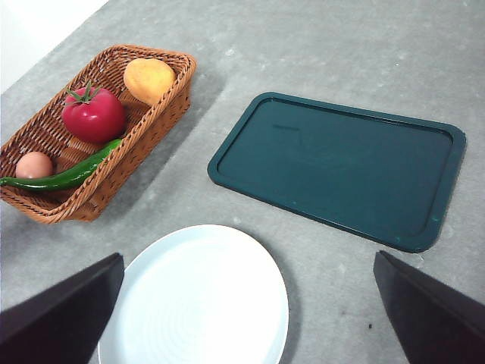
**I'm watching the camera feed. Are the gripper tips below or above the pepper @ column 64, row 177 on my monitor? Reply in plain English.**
The gripper tips appear below the pepper @ column 64, row 177 in the 2D image.

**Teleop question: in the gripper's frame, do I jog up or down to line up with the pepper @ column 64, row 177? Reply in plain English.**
In gripper coordinates, the vertical direction toward the pepper @ column 64, row 177 is down.

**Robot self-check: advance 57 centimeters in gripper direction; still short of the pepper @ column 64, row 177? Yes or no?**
No.

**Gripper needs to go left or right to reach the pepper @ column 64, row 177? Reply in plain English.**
To center on the pepper @ column 64, row 177, the arm must translate left.

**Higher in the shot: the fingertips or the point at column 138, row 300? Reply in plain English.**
The fingertips are higher in the shot.

